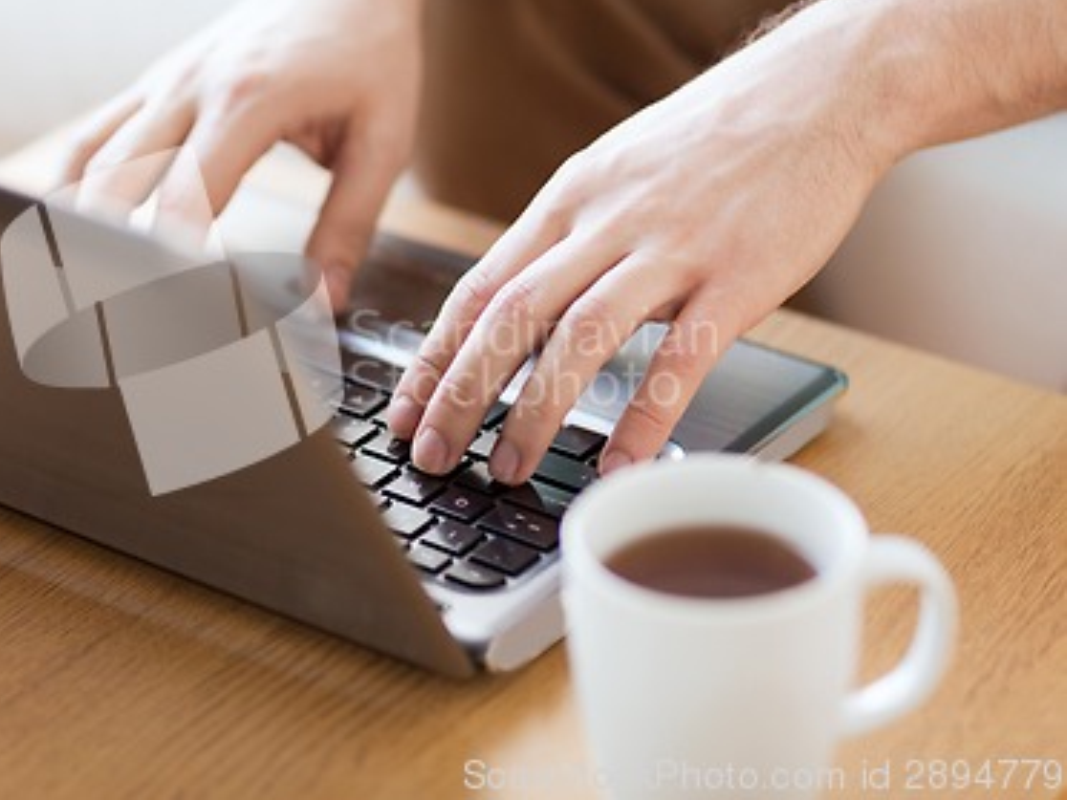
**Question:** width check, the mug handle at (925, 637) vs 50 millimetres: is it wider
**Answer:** No.

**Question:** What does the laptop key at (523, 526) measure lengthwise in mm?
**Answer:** 25

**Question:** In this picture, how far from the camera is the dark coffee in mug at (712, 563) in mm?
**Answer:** 915

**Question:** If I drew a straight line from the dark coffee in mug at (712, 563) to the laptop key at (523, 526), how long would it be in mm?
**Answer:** 152

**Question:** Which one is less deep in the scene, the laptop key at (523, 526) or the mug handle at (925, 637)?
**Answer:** mug handle

